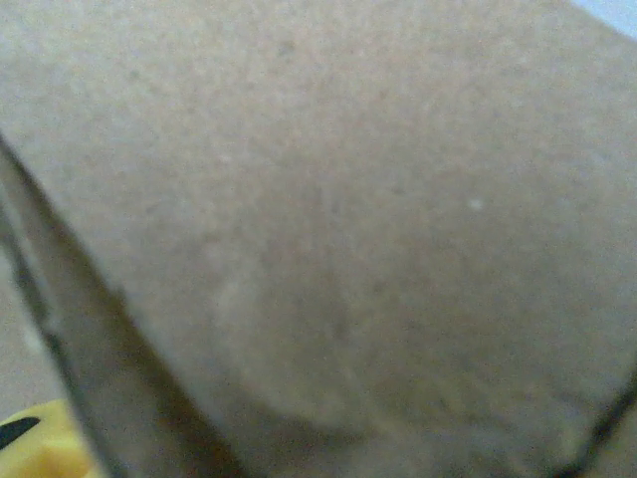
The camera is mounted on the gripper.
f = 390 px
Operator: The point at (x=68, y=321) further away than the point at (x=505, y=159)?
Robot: no
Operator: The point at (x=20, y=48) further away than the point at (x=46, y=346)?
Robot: yes
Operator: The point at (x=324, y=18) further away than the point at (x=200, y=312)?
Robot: yes
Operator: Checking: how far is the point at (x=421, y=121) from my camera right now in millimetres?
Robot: Its depth is about 249 mm.
